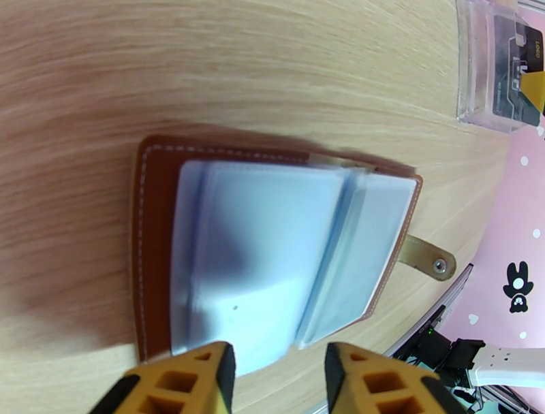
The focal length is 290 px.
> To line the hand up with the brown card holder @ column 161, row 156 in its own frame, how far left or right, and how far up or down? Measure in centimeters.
It's 3.0 centimeters left and 6.7 centimeters up.
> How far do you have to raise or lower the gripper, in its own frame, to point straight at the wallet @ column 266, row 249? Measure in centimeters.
The gripper should go 3.0 centimeters up.
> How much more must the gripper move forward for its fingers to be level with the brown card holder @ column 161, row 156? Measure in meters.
Approx. 0.007 meters.
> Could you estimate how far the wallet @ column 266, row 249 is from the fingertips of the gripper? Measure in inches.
It's 1.5 inches.
